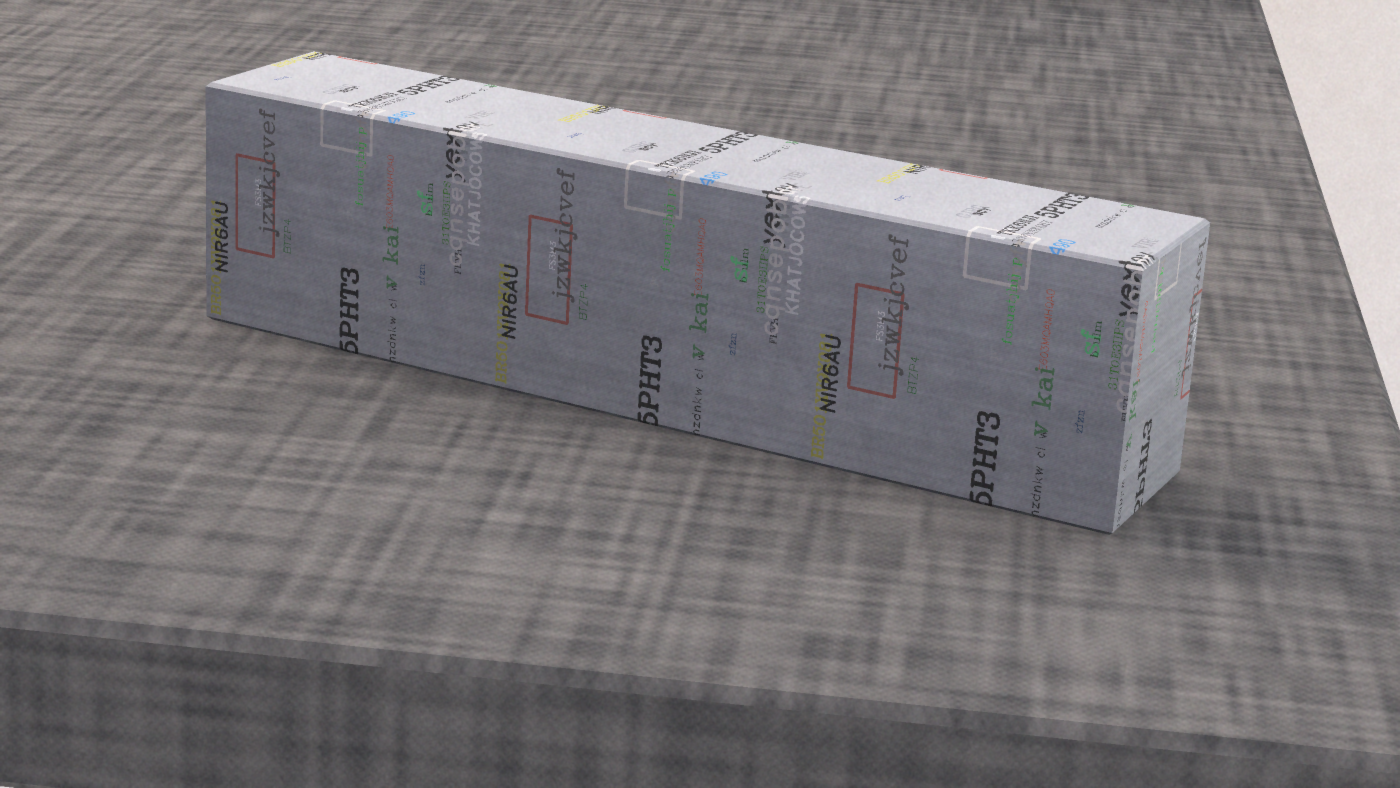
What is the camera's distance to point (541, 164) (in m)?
0.509

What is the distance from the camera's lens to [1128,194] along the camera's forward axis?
0.682 m

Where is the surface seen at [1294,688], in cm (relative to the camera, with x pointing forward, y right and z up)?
(42.4, 8.9, -4.4)

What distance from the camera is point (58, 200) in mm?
627

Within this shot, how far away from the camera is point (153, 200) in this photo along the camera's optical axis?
63.1 centimetres

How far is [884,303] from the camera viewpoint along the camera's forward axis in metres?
0.484

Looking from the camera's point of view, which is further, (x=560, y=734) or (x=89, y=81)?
(x=89, y=81)

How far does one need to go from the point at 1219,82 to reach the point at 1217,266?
184 millimetres

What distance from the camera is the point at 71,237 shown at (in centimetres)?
60.1

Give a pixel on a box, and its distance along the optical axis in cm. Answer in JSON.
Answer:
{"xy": [712, 281], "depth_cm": 49.9}

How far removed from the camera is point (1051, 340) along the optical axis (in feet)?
1.546

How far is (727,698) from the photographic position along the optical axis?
1.356ft

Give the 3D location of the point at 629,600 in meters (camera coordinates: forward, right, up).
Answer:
(0.441, -0.011, -0.032)

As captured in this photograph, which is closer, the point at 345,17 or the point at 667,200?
the point at 667,200

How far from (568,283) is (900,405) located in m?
0.068

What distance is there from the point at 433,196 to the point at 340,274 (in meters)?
0.028

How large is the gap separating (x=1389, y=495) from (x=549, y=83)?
12.47 inches

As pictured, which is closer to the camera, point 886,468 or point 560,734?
point 560,734
